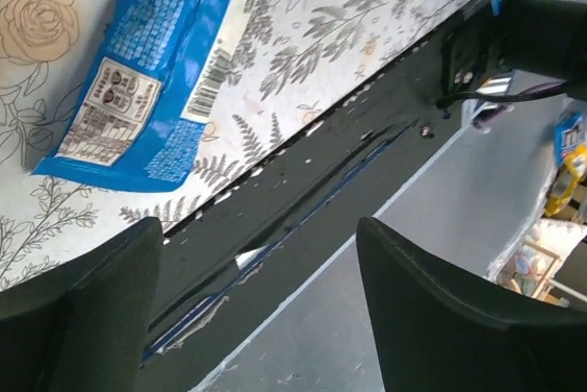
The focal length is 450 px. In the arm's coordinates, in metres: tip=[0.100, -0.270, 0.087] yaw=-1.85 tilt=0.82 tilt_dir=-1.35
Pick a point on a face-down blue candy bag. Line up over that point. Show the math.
Face-down blue candy bag: pixel (158, 45)
Going straight down, the gripper lands at: (164, 157)
Error right in the picture ≈ 0.000 m
Error up in the picture ≈ 0.048 m
Picture right, in the arm's axes = (cos(yaw), sin(yaw)) = (cos(-1.85), sin(-1.85)) = (-0.276, -0.961)
Picture up, in the arm's axes = (-sin(yaw), cos(yaw)) = (0.961, -0.276)
Move = error right × picture right + error up × picture up = 0.000 × (-0.276, -0.961) + 0.048 × (0.961, -0.276) = (0.046, -0.013) m
New position = tip + move = (0.100, -0.270) + (0.046, -0.013) = (0.146, -0.283) m
Length of the move = √(0.046² + (-0.013)²) = 0.048 m
Lined up before the move (within 0.02 m)? 0.048 ≥ 0.02, so no
